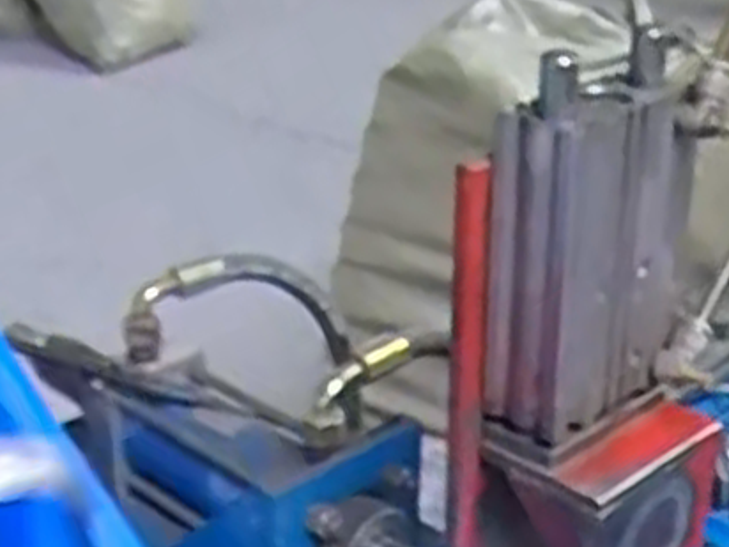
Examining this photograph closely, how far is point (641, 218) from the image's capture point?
537 millimetres

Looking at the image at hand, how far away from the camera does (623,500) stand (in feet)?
1.787

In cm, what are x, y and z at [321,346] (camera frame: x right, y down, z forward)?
(-3.3, 5.5, 97.9)

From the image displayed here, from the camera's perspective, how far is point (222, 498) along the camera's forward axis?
2.460 feet

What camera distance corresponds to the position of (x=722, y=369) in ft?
3.899

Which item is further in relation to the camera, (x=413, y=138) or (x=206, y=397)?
(x=413, y=138)

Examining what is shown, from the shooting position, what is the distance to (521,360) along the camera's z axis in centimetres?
54.5

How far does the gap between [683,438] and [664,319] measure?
0.053 metres

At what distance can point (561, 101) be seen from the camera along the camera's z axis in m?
0.490

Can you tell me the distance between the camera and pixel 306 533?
28.66 inches

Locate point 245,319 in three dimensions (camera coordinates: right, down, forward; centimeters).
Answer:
(-8.5, 3.3, 92.8)

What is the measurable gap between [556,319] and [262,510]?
0.896ft

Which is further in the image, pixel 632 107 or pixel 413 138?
pixel 413 138

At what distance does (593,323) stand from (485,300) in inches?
1.77

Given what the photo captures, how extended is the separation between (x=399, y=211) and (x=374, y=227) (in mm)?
53

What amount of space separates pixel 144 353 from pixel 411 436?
0.730 feet

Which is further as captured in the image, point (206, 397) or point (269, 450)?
point (206, 397)

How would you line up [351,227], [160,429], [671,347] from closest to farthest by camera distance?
[671,347] → [160,429] → [351,227]

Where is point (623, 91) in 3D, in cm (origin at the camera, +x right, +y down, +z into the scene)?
(10.3, -7.2, 52.6)

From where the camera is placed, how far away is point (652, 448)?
0.562 metres

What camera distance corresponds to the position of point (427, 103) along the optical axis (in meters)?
1.212

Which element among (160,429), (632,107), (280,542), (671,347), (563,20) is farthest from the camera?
(563,20)

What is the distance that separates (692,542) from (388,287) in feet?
2.813
